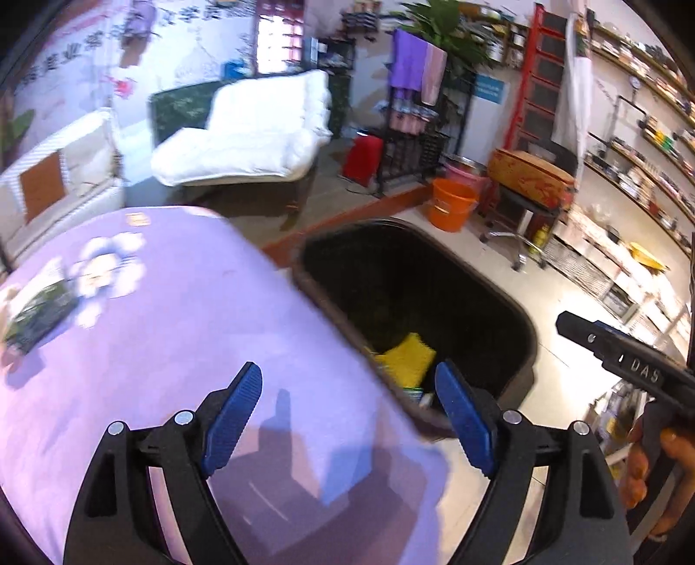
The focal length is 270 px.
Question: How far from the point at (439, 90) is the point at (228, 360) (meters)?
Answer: 1.765 metres

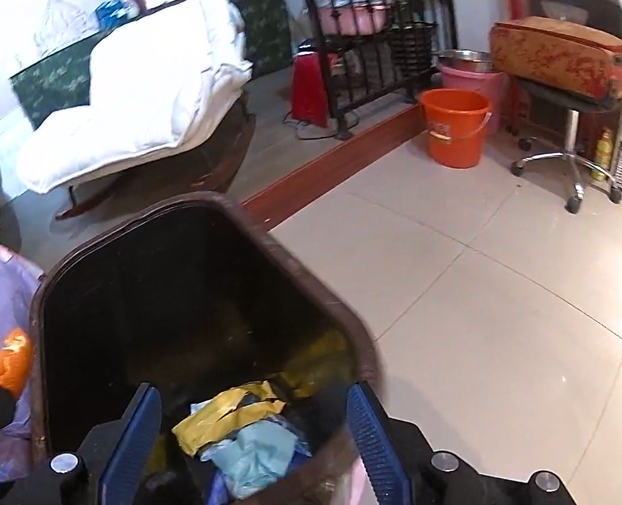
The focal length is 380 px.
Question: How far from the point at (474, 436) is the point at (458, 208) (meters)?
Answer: 0.774 metres

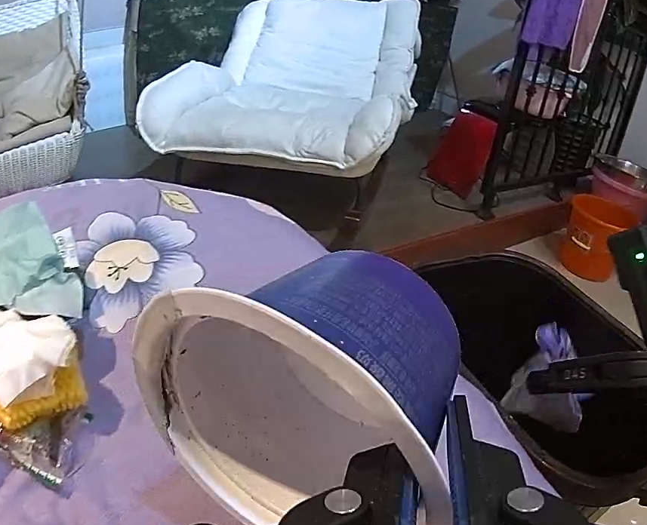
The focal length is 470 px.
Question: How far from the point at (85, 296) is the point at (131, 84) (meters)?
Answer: 2.057 metres

